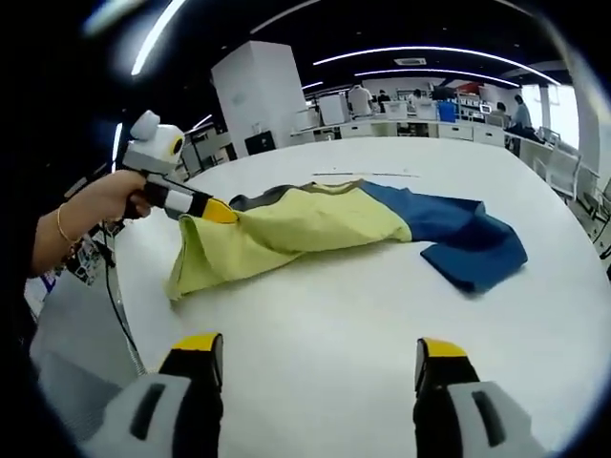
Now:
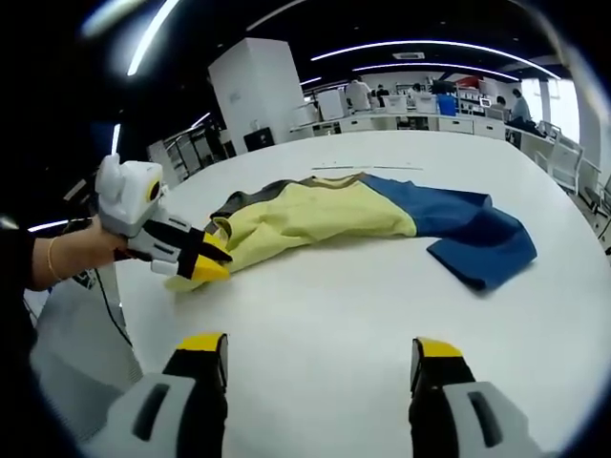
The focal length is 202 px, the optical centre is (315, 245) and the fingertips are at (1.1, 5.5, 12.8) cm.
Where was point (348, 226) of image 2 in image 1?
[346, 232]
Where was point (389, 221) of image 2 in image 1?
[385, 227]
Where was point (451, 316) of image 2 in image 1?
[443, 317]
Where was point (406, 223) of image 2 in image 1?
[401, 229]
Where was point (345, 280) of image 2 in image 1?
[342, 283]
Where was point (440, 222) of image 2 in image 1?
[434, 228]
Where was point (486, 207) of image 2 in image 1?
[478, 213]
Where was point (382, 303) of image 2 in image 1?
[377, 305]
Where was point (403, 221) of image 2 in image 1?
[399, 227]
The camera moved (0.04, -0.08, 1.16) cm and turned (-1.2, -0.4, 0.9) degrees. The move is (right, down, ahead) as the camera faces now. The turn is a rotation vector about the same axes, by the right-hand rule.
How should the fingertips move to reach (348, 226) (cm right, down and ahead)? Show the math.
Match in image 1: (346, 232)
Lens distortion: small
Without the rotation = (346, 232) rotated by (1.2, 0.4, -0.9) degrees = (347, 227)
Parallax in x = 347 − 348 = -1 px, too small to triangulate
Estimated depth ≈ 23.6 cm
Right of the camera = (x − centre x) × depth ÷ focal length = (348 − 315) × 23.6 ÷ 202 = 3.9 cm
Down from the camera = (y − centre y) × depth ÷ focal length = (226 − 245) × 23.6 ÷ 202 = -2.2 cm
From the fingertips = (right, down, depth) − fingertips = (3.9, -2.2, 23.6) − (1.1, 5.5, 12.8) = (2.8, -7.7, 10.8) cm
Between the fingers? no
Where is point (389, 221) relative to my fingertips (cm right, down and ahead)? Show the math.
Match in image 1: (385, 227)
Lens distortion: small
Without the rotation = (385, 227) rotated by (1.2, 0.4, -0.9) degrees = (386, 222)
Parallax in x = 386 − 389 = -3 px, too small to triangulate
Estimated depth ≈ 23.0 cm
Right of the camera ≈ 8.9 cm
Down from the camera ≈ -2.8 cm
From the fingertips = (right, down, depth) − fingertips = (8.9, -2.8, 23.0) − (1.1, 5.5, 12.8) = (7.8, -8.3, 10.2) cm
Between the fingers? no
